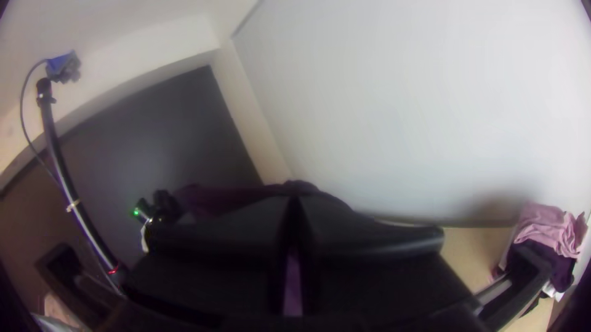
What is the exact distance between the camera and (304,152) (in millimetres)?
1193

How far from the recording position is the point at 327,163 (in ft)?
3.612

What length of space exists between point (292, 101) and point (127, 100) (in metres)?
1.402

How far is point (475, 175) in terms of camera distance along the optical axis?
558mm

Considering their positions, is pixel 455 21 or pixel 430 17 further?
pixel 430 17

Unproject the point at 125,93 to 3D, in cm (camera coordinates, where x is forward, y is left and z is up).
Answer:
(127.8, 138.6, 38.5)

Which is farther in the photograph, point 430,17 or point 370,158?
point 370,158

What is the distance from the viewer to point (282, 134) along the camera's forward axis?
1.270m

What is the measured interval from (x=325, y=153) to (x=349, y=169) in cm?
15.1

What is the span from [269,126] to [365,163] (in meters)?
0.660

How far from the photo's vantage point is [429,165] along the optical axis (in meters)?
0.693

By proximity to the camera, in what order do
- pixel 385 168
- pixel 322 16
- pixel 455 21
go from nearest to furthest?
pixel 455 21 < pixel 322 16 < pixel 385 168

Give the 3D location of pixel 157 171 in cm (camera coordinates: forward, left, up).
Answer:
(141.6, 110.8, -24.7)

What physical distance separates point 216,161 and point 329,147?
1056 mm

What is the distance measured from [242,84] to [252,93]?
0.119 metres

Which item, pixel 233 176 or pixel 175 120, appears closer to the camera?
pixel 175 120

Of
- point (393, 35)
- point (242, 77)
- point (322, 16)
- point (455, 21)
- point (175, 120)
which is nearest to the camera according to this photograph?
point (455, 21)

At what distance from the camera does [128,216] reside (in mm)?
1230

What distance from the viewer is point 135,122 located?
4.423ft

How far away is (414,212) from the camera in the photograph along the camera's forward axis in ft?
2.698

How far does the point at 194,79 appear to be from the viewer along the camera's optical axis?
1629mm

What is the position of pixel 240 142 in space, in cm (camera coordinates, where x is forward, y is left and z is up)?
(177.8, 47.8, -1.2)

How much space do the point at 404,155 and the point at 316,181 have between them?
0.600m
